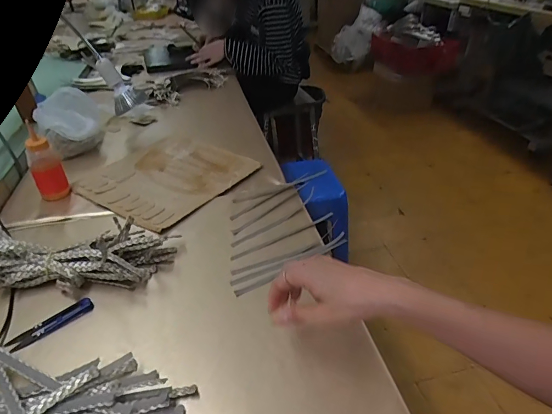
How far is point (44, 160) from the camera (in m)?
0.669
